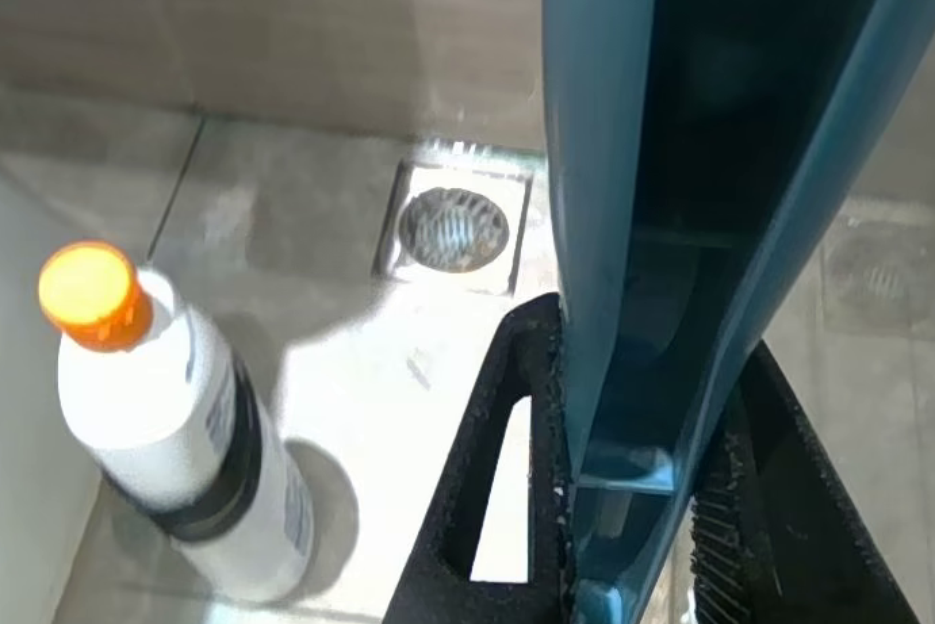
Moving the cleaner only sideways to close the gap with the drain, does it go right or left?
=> Right
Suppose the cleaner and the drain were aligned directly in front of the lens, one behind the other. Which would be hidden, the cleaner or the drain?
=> The drain
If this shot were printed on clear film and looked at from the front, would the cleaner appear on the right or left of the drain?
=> Left
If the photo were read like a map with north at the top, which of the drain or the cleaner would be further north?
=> The drain
